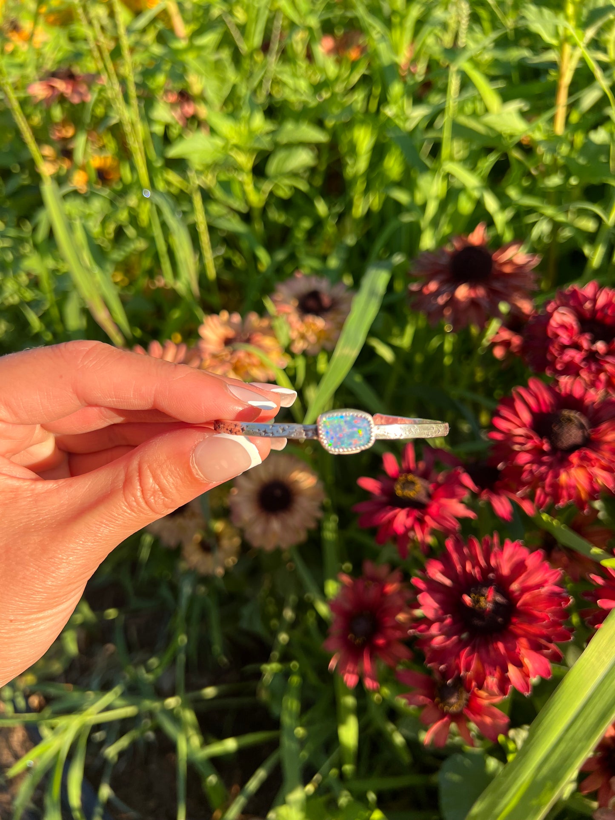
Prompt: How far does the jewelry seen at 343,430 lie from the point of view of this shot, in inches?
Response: 6.8

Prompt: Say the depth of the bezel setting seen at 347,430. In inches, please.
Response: 6.8

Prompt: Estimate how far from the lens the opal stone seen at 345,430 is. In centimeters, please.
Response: 17.3

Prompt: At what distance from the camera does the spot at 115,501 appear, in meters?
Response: 0.168

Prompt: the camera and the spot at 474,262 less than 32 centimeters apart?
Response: yep

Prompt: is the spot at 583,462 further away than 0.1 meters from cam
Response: yep

